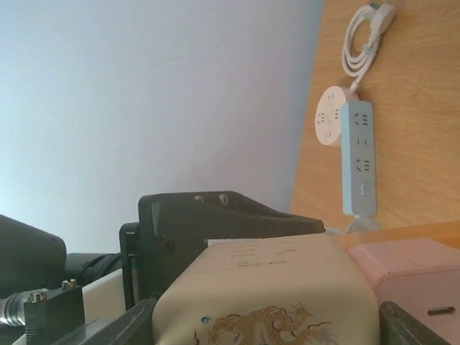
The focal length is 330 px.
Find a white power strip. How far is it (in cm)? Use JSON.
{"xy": [359, 177], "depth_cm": 48.7}
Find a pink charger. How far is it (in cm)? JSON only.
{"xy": [458, 293], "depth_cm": 9.3}
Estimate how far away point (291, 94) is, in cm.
75.1
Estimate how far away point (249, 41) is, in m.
0.69
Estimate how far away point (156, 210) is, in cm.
16.3
